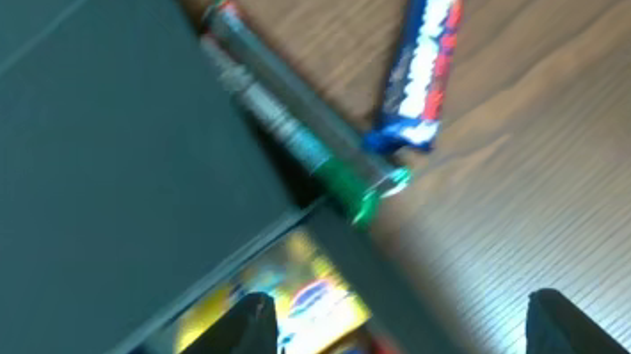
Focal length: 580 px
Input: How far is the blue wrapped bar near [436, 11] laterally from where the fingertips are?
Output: 1.9 cm right
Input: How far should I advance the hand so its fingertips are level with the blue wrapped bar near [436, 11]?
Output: About 21.6 cm
